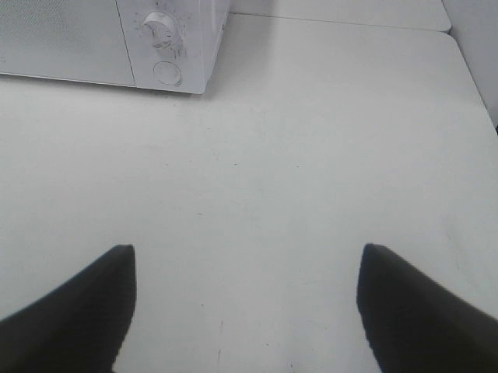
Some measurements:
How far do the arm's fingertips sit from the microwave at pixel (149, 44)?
41.1 cm
